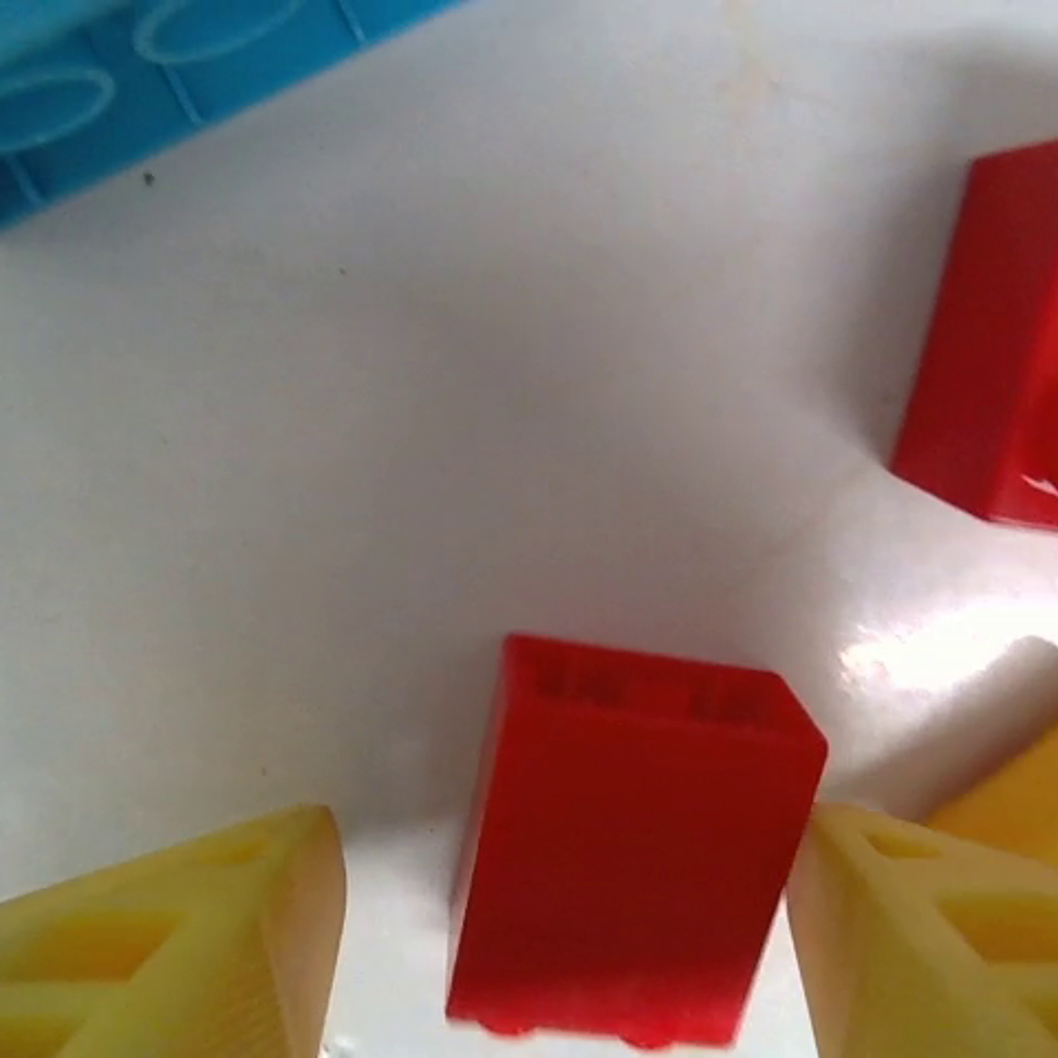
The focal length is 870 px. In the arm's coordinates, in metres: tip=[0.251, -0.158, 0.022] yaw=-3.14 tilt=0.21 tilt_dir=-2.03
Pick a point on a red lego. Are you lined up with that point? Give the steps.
Red lego: at (644, 799)
Going straight down, the gripper lands at: (564, 850)
Error right in the picture ≈ 0.007 m
Error up in the picture ≈ 0.012 m
Picture right, in the arm's axes = (cos(yaw), sin(yaw)) = (cos(-3.14), sin(-3.14)) = (-1.000, -0.002)
Picture up, in the arm's axes = (-sin(yaw), cos(yaw)) = (0.002, -1.000)
Move = error right * picture right + error up * picture up = 0.007 * (-1.000, -0.002) + 0.012 * (0.002, -1.000) = (-0.007, -0.012) m
Target = tip + move = (0.251, -0.158) + (-0.007, -0.012) = (0.244, -0.170) m
Distance to move = sqrt((-0.007)^2 + (-0.012)^2) = 0.014 m
Lined up (within 0.02 m)? 0.014 < 0.02, so yes
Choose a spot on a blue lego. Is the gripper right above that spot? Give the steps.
Blue lego: at (71, 67)
Going straight down, the gripper lands at: (564, 850)
Error right in the picture ≈ -0.034 m
Error up in the picture ≈ 0.073 m
Picture right, in the arm's axes = (cos(yaw), sin(yaw)) = (cos(-3.14), sin(-3.14)) = (-1.000, -0.002)
Picture up, in the arm's axes = (-sin(yaw), cos(yaw)) = (0.002, -1.000)
Move = error right * picture right + error up * picture up = -0.034 * (-1.000, -0.002) + 0.073 * (0.002, -1.000) = (0.034, -0.073) m
Target = tip + move = (0.251, -0.158) + (0.034, -0.073) = (0.285, -0.231) m
Distance to move = sqrt(0.034^2 + (-0.073)^2) = 0.081 m
Lined up (within 0.02 m)? 0.081 >= 0.02, so no
